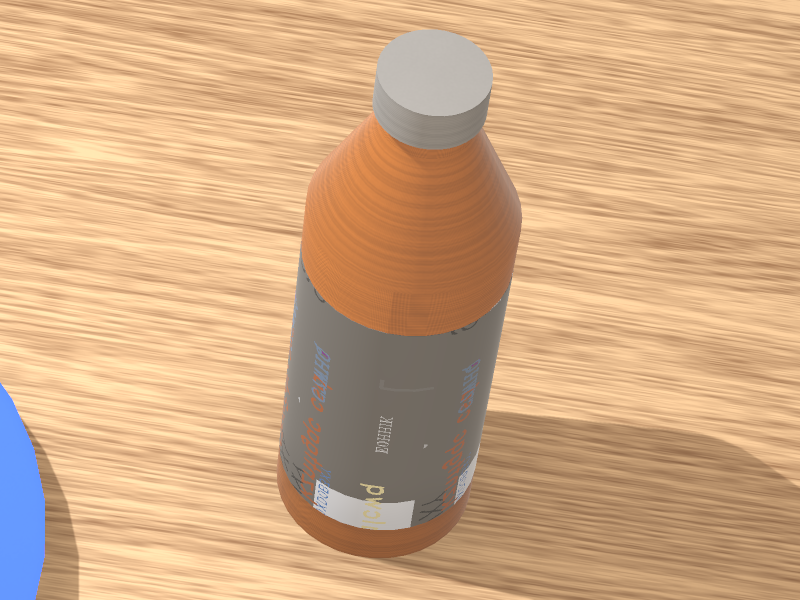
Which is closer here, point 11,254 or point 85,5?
point 11,254

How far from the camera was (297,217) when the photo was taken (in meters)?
1.02

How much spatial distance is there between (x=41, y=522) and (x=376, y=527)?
0.10m

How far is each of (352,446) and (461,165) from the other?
0.11 metres

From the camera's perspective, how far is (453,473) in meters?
0.92

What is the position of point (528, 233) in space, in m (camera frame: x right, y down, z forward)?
(0.041, -0.021, 1.021)

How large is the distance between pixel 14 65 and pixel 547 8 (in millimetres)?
182

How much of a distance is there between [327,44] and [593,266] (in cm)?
12.4

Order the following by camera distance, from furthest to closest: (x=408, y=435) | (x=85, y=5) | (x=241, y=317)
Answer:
(x=85, y=5)
(x=241, y=317)
(x=408, y=435)

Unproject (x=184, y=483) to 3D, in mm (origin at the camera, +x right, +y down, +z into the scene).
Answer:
(-64, 55, 948)

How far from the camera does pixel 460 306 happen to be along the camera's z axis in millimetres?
849

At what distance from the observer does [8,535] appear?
35.76 inches

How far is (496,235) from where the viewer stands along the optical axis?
33.22 inches

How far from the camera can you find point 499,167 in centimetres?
84.6

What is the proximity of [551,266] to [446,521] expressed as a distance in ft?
0.37

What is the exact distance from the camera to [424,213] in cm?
82.9

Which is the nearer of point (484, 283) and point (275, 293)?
point (484, 283)

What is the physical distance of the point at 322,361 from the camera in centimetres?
87.8

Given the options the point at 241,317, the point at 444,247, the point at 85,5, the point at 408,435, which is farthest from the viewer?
the point at 85,5

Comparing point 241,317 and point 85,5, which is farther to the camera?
point 85,5

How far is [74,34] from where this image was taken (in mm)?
1056

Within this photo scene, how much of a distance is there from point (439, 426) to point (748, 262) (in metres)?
0.17

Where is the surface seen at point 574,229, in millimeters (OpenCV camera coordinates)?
(56, -23, 1024)
